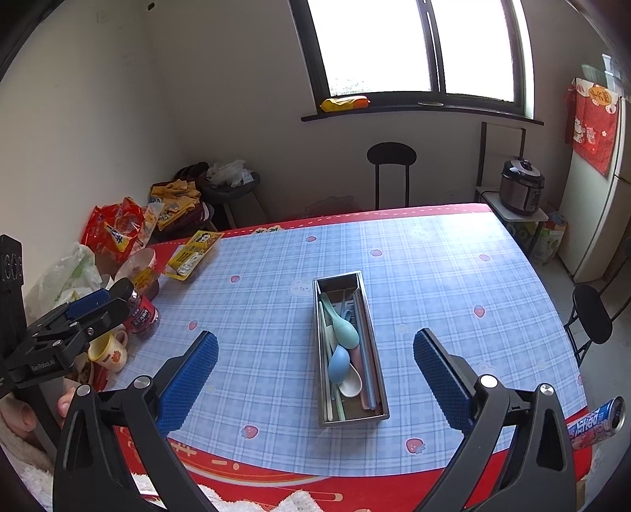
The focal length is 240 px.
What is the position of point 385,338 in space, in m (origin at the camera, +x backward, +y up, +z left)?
(-0.398, -0.134, -0.126)

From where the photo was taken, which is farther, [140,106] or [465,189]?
[465,189]

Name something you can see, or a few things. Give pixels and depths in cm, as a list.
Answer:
- white spoon [352,385]: 33.2 cm
- light blue spoon [339,364]: 33.8 cm
- teal spoon [342,324]: 40.0 cm
- long rectangular stainless-steel utensil tray [379,390]: 30.4 cm

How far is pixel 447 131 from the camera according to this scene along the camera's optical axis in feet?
3.509

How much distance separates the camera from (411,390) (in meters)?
0.318

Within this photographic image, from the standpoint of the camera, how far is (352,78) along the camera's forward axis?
1.052m

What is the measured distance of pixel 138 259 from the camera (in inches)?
28.88

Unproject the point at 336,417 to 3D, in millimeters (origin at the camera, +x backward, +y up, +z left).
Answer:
(-312, -235, -35)

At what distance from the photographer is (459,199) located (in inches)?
52.87

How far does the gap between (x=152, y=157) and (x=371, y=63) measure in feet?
4.238

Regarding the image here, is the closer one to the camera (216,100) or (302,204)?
(216,100)

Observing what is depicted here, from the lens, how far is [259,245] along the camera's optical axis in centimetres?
67.4

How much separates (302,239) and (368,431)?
0.494m

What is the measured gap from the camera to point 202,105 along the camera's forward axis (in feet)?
3.471

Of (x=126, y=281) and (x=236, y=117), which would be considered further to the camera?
(x=236, y=117)

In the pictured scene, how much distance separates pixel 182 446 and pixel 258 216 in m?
1.344

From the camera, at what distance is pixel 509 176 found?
3.001 ft

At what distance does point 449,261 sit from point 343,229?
29.2 cm
